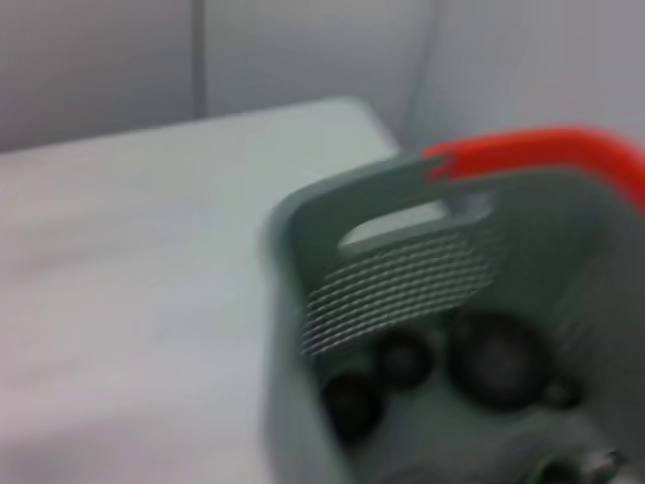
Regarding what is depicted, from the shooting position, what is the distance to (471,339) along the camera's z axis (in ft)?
1.510

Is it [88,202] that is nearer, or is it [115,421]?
[115,421]

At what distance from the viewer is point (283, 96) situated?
0.826 m

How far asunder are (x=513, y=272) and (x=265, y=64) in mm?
458

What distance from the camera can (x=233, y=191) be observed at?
604mm

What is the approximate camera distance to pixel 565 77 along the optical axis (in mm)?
551

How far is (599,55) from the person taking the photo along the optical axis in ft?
1.683

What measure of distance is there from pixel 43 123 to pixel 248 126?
0.854 ft

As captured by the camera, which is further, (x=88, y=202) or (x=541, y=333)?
(x=88, y=202)

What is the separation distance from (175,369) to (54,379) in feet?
0.279

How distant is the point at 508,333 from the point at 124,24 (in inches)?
21.18

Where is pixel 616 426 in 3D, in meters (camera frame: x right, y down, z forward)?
(0.210, 0.132, 0.450)

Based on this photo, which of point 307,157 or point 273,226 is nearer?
point 273,226

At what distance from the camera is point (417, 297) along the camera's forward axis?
0.464 metres

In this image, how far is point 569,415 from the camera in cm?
46.9

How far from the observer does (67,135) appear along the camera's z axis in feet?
2.503

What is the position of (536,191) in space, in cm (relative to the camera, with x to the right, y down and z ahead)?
(14.3, -3.8, 42.3)

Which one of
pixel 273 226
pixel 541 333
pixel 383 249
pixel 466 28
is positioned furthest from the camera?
pixel 466 28

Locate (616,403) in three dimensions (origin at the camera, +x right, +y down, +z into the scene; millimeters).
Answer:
(208, 115, 446)

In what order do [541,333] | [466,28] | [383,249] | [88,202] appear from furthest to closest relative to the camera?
[466,28]
[88,202]
[541,333]
[383,249]

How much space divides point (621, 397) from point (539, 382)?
56 millimetres

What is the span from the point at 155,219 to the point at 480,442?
1.114 feet

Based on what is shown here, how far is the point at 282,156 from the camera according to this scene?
0.649 meters
